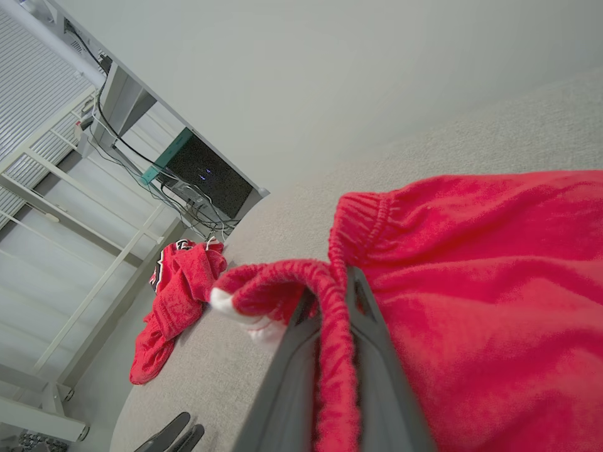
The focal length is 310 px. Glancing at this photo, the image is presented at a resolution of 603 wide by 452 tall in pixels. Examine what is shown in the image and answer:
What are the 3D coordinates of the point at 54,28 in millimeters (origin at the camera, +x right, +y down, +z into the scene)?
(-659, -528, 858)

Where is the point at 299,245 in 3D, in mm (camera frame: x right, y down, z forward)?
(-2, 21, 342)

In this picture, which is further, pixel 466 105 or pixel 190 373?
pixel 466 105

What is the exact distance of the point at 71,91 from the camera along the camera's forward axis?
69.78 inches

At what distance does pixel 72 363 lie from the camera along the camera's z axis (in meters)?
2.027

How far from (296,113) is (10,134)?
182.3 centimetres

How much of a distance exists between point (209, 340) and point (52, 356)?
229.0 cm

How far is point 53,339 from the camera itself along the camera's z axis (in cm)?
200.1

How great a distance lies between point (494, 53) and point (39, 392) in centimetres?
272.8

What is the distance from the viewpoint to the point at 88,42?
34.66 inches

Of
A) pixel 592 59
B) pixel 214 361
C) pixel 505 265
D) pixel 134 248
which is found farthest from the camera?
pixel 134 248

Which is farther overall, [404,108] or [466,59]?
[404,108]

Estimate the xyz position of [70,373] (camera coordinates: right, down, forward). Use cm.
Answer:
(-142.7, 91.3, 202.2)

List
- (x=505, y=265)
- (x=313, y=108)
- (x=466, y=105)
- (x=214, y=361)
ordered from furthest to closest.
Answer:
(x=313, y=108), (x=466, y=105), (x=214, y=361), (x=505, y=265)

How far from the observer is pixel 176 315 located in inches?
15.27

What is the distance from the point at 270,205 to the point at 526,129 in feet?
1.251

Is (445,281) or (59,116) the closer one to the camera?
(445,281)

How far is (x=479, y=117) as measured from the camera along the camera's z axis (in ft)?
0.917

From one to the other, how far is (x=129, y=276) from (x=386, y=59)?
2.142 meters

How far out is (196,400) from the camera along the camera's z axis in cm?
29.4

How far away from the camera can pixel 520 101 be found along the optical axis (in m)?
0.255

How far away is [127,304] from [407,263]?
238.7cm

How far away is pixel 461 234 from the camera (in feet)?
0.441
